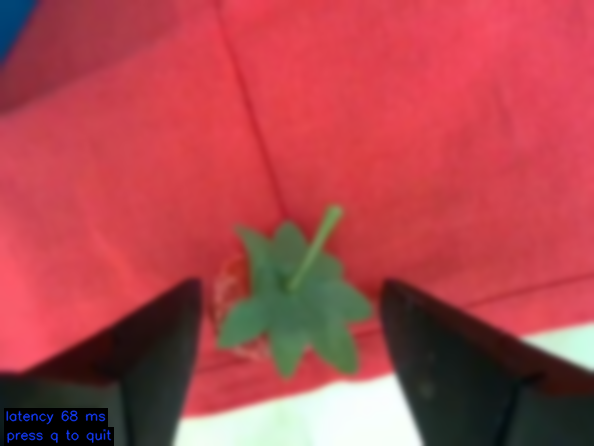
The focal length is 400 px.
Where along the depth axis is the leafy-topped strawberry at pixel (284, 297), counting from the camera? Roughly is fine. Approx. 4 in.
